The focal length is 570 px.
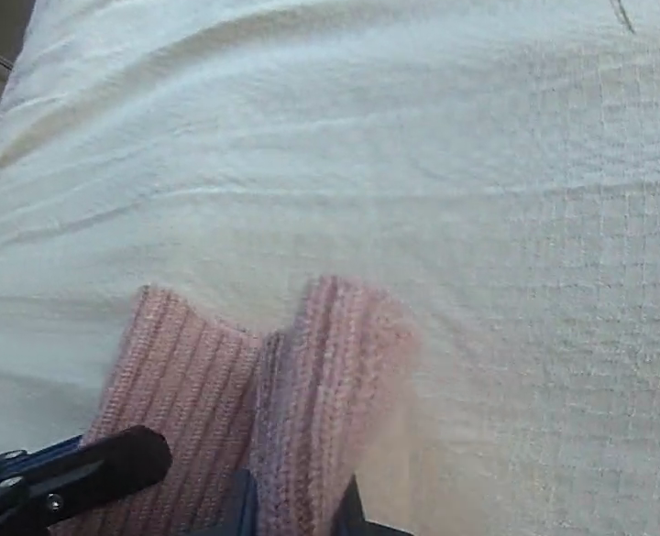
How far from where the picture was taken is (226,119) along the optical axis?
26.8 centimetres

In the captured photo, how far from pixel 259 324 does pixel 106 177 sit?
0.167 meters

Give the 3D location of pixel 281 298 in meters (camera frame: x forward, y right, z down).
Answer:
(0.207, -0.018, 0.011)

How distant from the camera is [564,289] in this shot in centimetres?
15.4

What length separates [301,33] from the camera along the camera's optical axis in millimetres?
271

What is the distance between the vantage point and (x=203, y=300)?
0.222 metres

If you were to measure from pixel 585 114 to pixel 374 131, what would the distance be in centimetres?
8.2

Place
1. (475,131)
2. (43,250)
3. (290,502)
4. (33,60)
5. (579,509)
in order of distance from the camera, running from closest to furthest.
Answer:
(290,502) < (579,509) < (475,131) < (43,250) < (33,60)

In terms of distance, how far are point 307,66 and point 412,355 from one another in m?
0.158

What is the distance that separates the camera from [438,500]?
0.150 meters

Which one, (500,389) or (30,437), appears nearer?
(500,389)

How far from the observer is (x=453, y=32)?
0.220 m

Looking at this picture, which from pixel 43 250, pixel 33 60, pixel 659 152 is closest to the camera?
pixel 659 152

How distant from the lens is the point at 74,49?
46.4 cm

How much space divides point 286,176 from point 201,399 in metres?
0.102

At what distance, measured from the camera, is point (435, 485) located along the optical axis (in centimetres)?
15.3

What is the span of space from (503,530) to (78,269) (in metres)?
0.248

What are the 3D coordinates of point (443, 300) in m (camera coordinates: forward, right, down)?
(0.174, 0.036, 0.010)

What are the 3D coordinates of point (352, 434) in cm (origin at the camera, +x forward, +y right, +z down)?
(12.1, 0.5, 3.7)

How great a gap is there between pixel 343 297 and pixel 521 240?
0.217 feet

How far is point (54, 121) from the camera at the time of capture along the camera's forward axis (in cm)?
40.7

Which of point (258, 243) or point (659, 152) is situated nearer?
point (659, 152)
